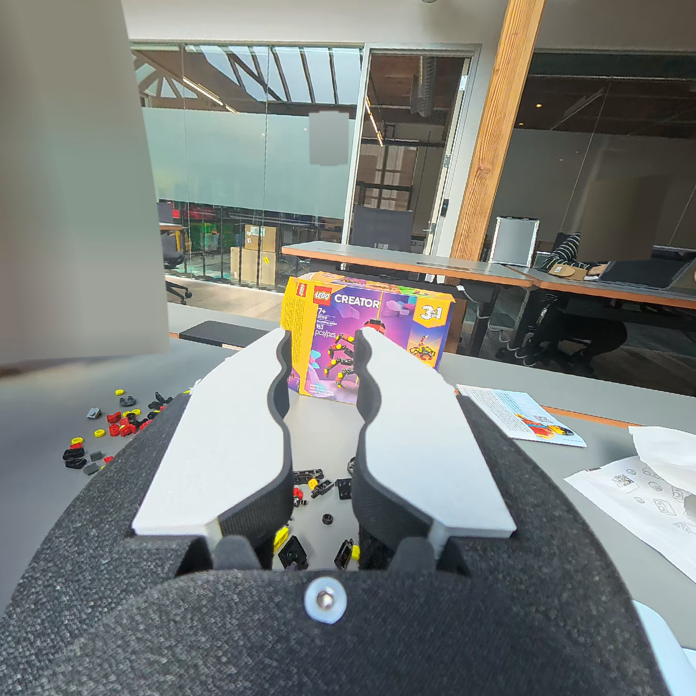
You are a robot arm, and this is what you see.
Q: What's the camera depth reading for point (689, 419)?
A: It's roughly 51.9 centimeters from the lens.
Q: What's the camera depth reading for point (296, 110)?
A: It's roughly 360.8 centimeters from the lens.
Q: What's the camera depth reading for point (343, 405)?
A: It's roughly 41.5 centimeters from the lens.
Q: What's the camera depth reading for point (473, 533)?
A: It's roughly 6.3 centimeters from the lens.
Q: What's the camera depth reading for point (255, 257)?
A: It's roughly 426.8 centimeters from the lens.
